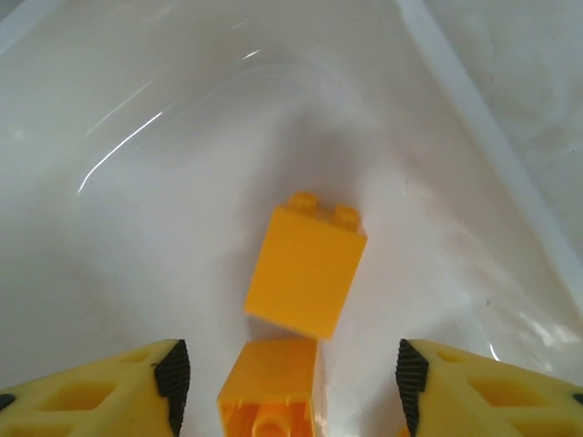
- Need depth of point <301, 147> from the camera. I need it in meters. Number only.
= 0.141
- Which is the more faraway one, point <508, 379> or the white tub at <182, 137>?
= white tub at <182, 137>
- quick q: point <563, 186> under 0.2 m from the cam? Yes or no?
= yes
